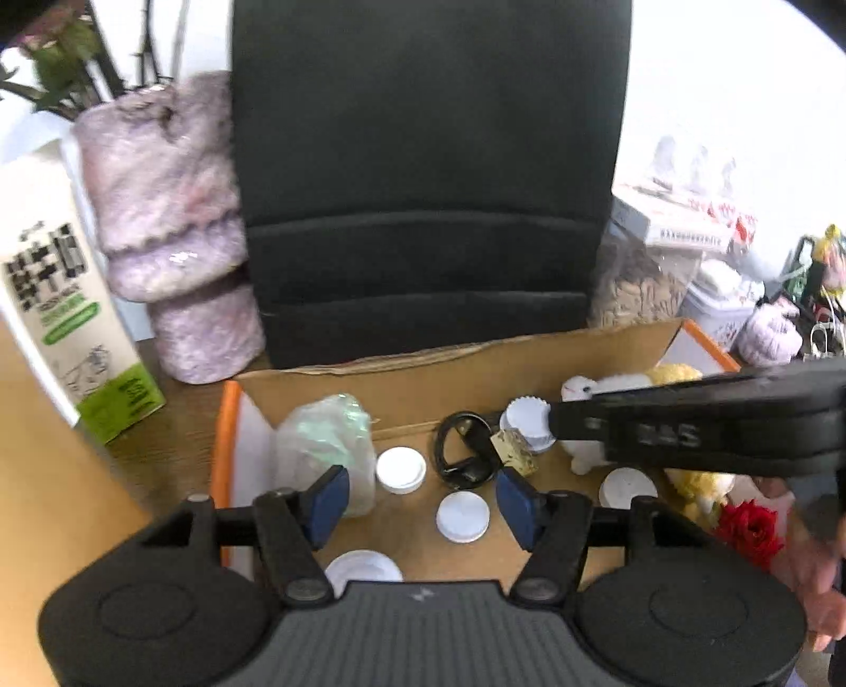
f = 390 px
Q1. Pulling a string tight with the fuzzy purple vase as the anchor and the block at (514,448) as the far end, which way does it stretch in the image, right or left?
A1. Right.

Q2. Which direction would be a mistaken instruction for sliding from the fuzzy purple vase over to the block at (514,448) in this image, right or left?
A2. Left.

